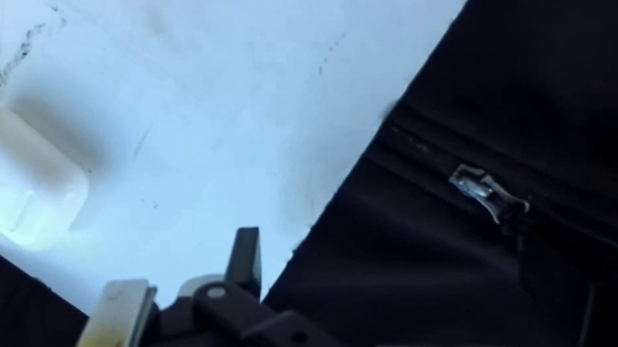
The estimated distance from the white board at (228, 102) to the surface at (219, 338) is nine centimetres.
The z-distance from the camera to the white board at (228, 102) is seventeen centimetres.
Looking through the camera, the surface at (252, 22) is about sixteen centimetres away.
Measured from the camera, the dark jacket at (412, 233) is eighteen centimetres away.
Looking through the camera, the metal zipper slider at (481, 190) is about seventeen centimetres away.
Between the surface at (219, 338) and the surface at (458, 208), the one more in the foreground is the surface at (219, 338).
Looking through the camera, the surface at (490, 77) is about sixteen centimetres away.
